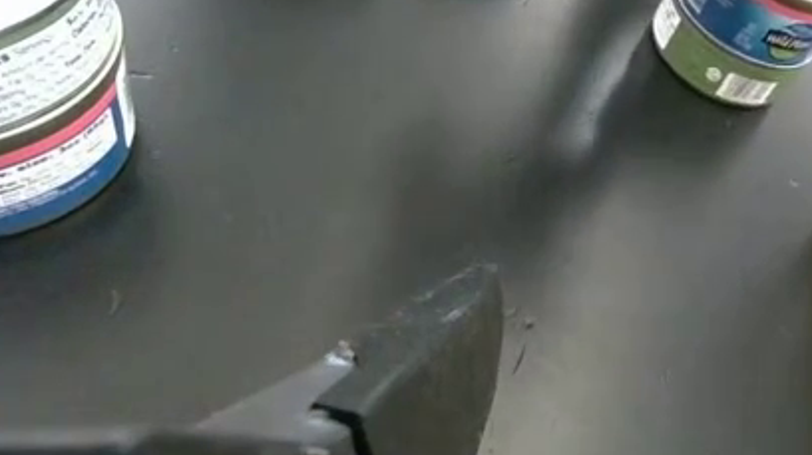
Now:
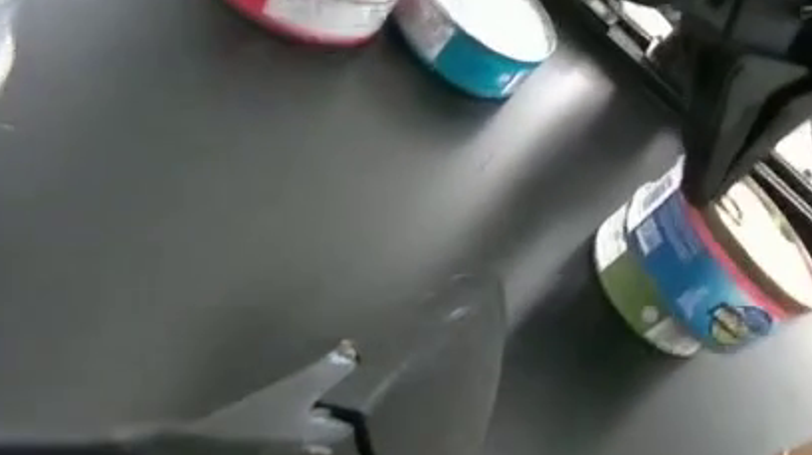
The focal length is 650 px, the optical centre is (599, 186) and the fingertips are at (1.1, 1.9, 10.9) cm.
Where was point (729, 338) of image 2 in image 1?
[788, 53]
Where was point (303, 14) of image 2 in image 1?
out of view
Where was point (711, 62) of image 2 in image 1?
out of view
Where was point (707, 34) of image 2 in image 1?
out of view
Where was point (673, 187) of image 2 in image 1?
out of view
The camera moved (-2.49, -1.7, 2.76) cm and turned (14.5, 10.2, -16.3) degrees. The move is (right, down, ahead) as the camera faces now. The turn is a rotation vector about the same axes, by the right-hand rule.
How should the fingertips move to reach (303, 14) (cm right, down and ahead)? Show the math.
Match in image 1: out of view, so can't triangulate
Depth ≈ 27.5 cm
Right of the camera = (x - centre x) * depth / focal length = (303 - 599) * 27.5 / 650 = -12.5 cm
Down from the camera = (y - centre y) * depth / focal length = (14 - 186) * 27.5 / 650 = -7.3 cm
Offset = (right, down, depth) - fingertips = (-12.5, -7.3, 27.5) - (1.1, 1.9, 10.9) = (-13.6, -9.2, 16.6) cm
Between the fingers? no
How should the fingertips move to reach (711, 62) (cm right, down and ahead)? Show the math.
Match in image 1: out of view, so can't triangulate
Depth ≈ 22.3 cm
Right of the camera = (x - centre x) * depth / focal length = (711 - 599) * 22.3 / 650 = 3.8 cm
Down from the camera = (y - centre y) * depth / focal length = (62 - 186) * 22.3 / 650 = -4.3 cm
Offset = (right, down, depth) - fingertips = (3.8, -4.3, 22.3) - (1.1, 1.9, 10.9) = (2.7, -6.2, 11.4) cm
Between the fingers? no
